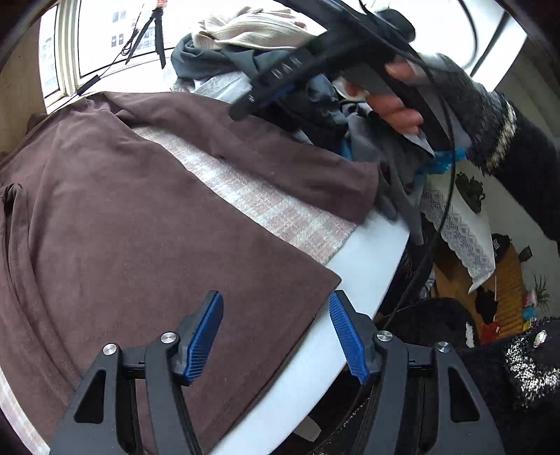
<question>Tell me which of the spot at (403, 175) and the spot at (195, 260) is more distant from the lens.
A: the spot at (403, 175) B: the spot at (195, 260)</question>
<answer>A: the spot at (403, 175)</answer>
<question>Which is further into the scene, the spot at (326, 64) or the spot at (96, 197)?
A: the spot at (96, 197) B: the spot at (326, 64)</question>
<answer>A: the spot at (96, 197)</answer>
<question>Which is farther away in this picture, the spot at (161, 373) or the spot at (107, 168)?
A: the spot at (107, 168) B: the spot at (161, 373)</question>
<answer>A: the spot at (107, 168)</answer>
